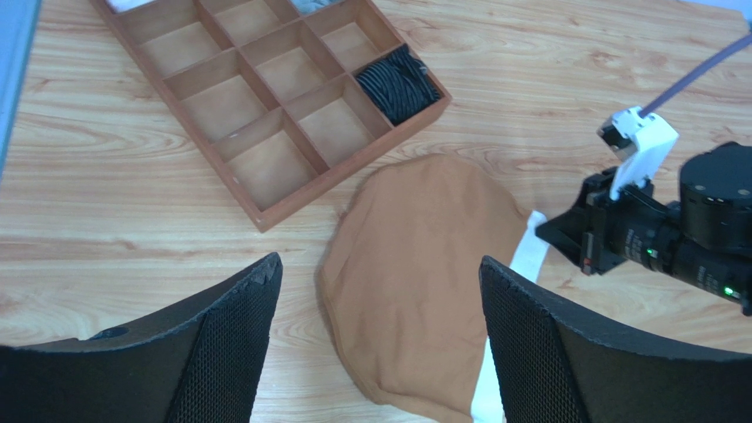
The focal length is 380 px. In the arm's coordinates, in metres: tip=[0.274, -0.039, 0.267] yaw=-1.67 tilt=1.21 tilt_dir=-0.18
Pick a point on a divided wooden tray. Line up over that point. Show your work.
Divided wooden tray: pixel (251, 65)
Spot straight below the gripper: (325, 313)
Offset right in the image ≈ -0.095 m
Offset up in the image ≈ 0.249 m
Image right, in the arm's axes = (cos(yaw), sin(yaw)) = (cos(-1.67), sin(-1.67)) = (-0.099, -0.995)
Image up, in the arm's axes = (-sin(yaw), cos(yaw)) = (0.995, -0.099)
Move = offset right · image right + offset up · image up = -0.095 · (-0.099, -0.995) + 0.249 · (0.995, -0.099) = (0.257, 0.070) m
New position = tip + move = (0.274, -0.039) + (0.257, 0.070) = (0.531, 0.031) m
Distance to move = √(0.257² + 0.070²) = 0.266 m
Lined up before moving (within 0.02 m)? 0.266 ≥ 0.02, so no
